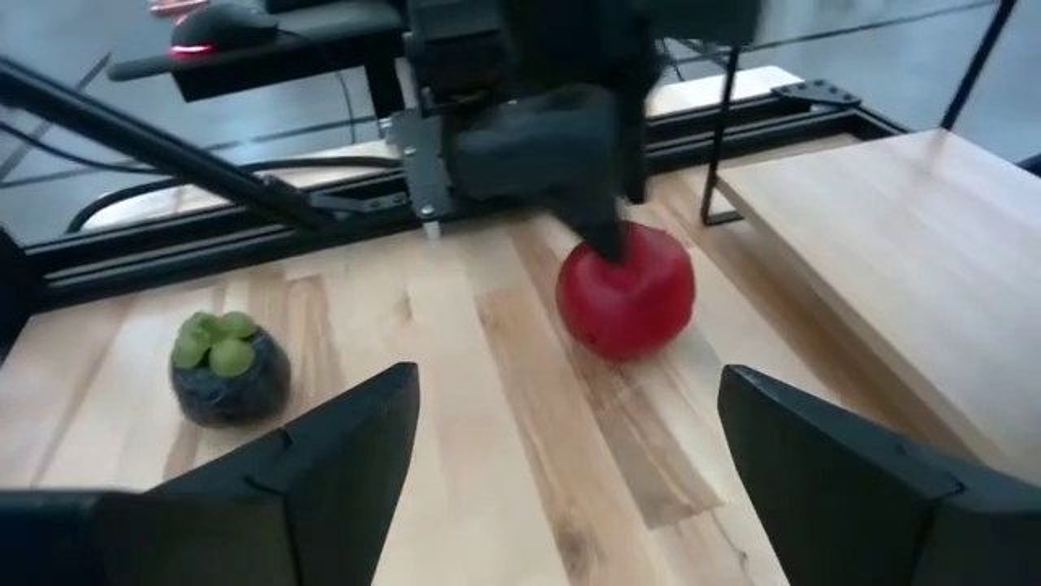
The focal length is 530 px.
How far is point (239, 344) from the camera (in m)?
0.278
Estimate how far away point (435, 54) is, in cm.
35.3
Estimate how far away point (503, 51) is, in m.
0.365
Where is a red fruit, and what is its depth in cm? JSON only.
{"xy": [627, 292], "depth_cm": 28.4}
